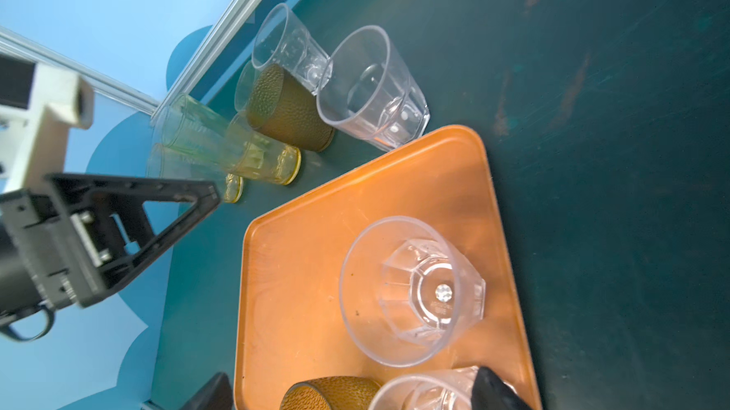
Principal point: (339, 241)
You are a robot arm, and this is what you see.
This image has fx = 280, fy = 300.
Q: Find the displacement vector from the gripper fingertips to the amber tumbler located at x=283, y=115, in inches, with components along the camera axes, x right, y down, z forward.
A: -2.7, -6.6, 8.7
